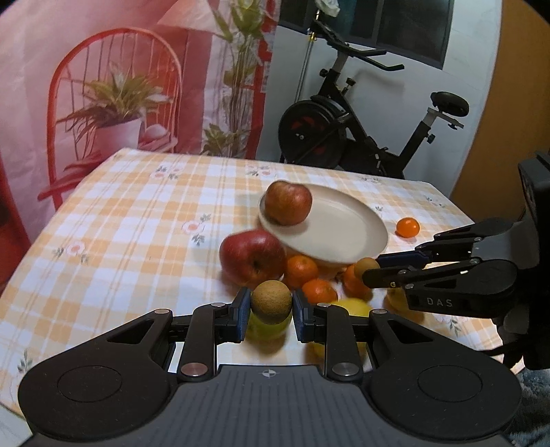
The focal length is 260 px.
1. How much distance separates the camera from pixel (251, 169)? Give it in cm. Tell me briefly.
In this image, the depth of pixel (251, 169) is roughly 52.2 cm.
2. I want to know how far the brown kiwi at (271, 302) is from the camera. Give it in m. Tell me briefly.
The brown kiwi at (271, 302) has a depth from the camera of 0.142 m.
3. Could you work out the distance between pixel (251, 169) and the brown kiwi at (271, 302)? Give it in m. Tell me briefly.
The straight-line distance between pixel (251, 169) and the brown kiwi at (271, 302) is 0.420 m.
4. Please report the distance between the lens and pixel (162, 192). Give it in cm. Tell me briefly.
Measured from the camera, pixel (162, 192) is 39.8 cm away.
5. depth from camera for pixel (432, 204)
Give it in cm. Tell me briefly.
The estimated depth of pixel (432, 204) from the camera is 54.5 cm.
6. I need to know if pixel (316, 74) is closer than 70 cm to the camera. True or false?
false
